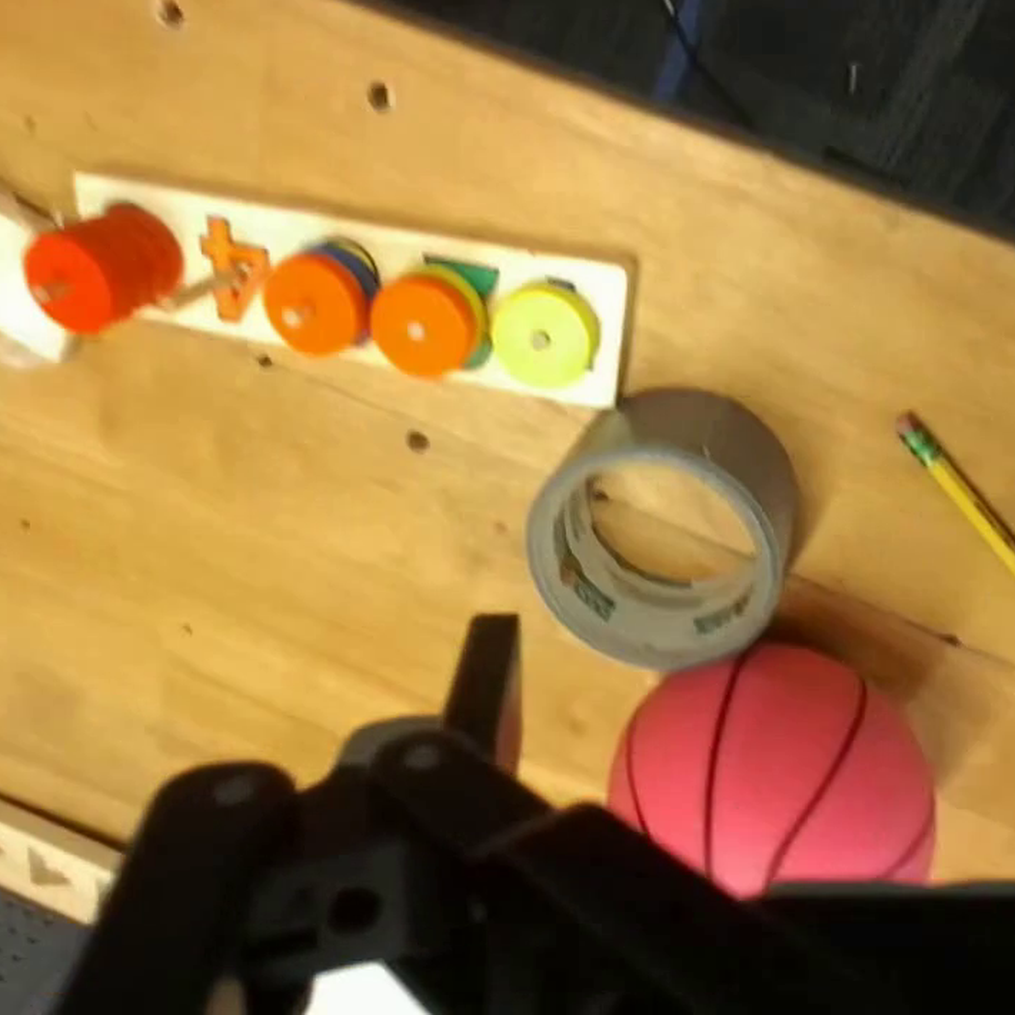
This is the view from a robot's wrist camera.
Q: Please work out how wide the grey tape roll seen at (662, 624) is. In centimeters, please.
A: About 8.4 cm.
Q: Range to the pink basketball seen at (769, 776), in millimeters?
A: 314 mm from the camera.
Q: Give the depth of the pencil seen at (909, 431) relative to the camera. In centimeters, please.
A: I'd estimate 35.2 cm.
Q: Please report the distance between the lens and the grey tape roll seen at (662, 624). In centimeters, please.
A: About 36.7 cm from the camera.
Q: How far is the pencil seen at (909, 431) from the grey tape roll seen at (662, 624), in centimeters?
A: 10.7 cm or so.
